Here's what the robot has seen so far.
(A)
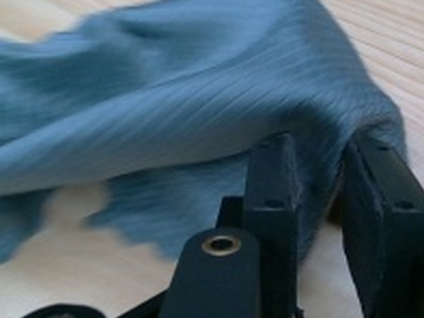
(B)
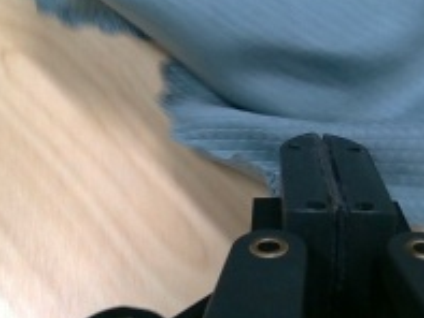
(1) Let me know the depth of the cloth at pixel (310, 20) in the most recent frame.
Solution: 15.1 cm
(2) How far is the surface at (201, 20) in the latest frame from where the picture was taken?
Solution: 15.0 cm
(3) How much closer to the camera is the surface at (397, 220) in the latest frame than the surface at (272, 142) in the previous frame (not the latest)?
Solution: 2.7 cm
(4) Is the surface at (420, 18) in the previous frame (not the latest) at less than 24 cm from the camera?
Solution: yes
